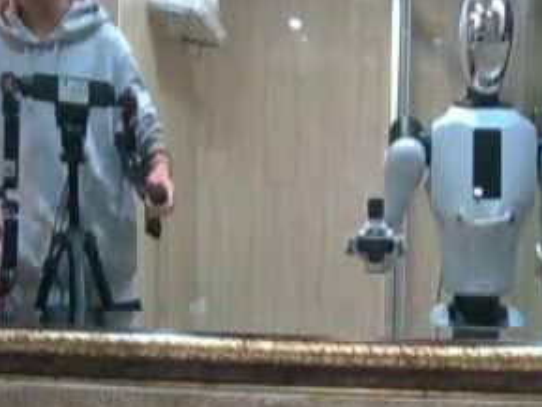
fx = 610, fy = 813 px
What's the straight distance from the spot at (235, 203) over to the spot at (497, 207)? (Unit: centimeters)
77.8 centimeters
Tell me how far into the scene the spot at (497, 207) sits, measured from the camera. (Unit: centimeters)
81.0 centimeters
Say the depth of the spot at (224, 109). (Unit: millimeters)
2564 millimeters
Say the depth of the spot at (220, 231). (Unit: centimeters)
147.8 centimeters
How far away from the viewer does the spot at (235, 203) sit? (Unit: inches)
58.3 inches
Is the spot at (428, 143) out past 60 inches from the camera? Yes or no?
No
